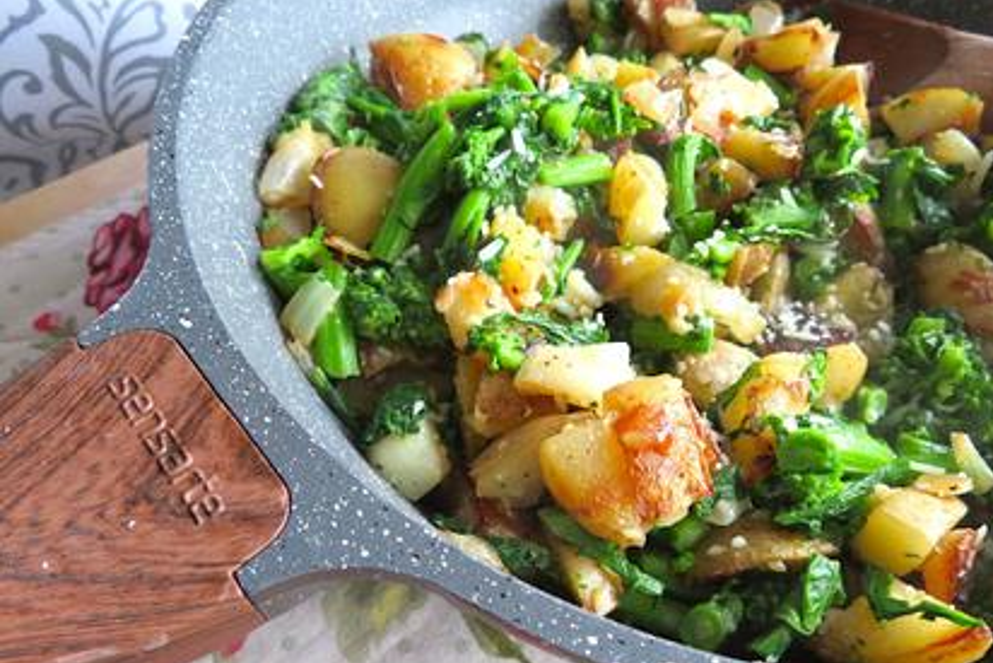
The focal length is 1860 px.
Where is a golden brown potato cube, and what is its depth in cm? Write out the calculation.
Location: (897, 642)
Opposite edges: (815, 637), (989, 647)
Size in the image = sqrt((989 - 815)^2 + (647 - 637)^2) = 174 px
True size ≈ 3.8 cm
Depth = focal length * true size / size in the image = 1860 * 3.8 / 174 = 40.6 cm
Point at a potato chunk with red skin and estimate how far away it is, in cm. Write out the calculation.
Location: (632, 461)
Opposite edges: (562, 507), (700, 415)
Size in the image = sqrt((700 - 562)^2 + (507 - 415)^2) = 166 px
True size ≈ 3.5 cm
Depth = focal length * true size / size in the image = 1860 * 3.5 / 166 = 39.2 cm
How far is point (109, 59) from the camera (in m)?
0.596
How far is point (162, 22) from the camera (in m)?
0.603
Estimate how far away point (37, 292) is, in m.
0.511
